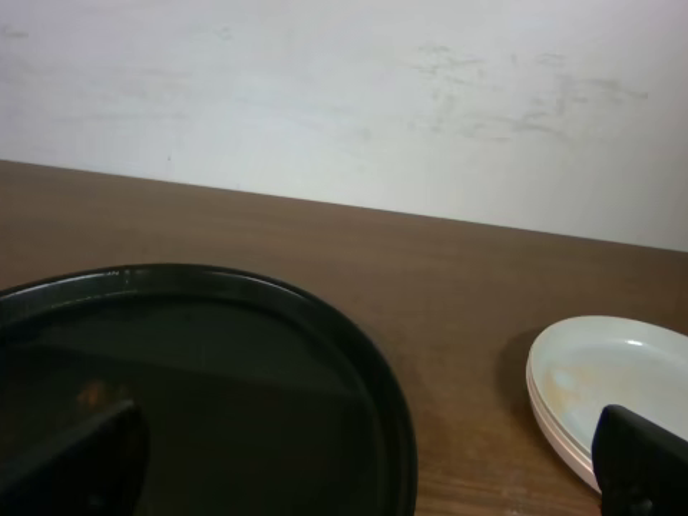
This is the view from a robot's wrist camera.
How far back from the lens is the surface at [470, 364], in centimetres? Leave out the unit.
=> 37.0
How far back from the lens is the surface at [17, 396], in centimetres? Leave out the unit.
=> 31.5
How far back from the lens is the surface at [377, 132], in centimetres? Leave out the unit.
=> 58.0
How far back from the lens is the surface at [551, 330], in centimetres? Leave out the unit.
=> 36.9
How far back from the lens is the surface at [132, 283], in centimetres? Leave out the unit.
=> 41.9
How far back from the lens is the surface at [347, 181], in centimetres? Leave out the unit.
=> 61.8
